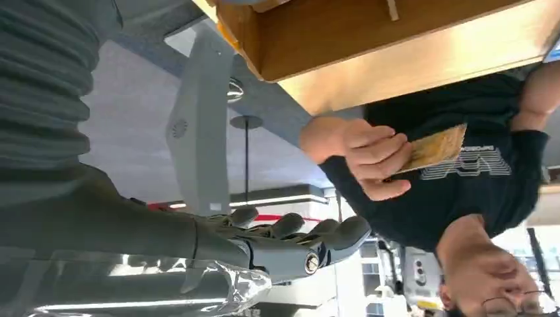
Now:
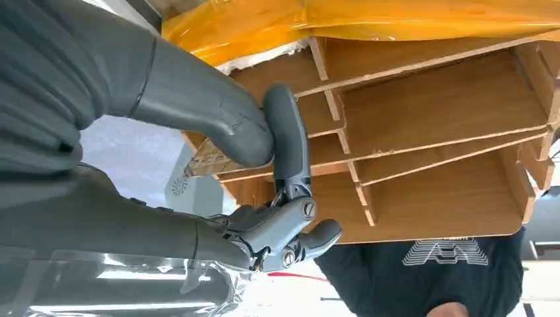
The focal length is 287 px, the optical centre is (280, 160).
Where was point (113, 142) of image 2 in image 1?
[112, 98]
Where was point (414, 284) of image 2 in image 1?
[433, 198]
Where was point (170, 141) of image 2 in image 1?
[170, 92]
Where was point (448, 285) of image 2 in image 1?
[468, 197]
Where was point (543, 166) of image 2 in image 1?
out of view
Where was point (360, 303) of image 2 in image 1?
[376, 219]
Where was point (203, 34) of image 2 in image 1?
out of view
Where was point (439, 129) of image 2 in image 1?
out of view
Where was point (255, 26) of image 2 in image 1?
out of view
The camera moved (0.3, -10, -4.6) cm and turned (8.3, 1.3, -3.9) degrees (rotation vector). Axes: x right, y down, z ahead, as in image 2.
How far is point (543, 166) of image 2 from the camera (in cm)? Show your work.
In image 1: out of view, so can't triangulate
Estimated depth ≈ 15.9 cm
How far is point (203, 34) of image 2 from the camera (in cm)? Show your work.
In image 1: out of view, so can't triangulate
Estimated depth ≈ 15.9 cm
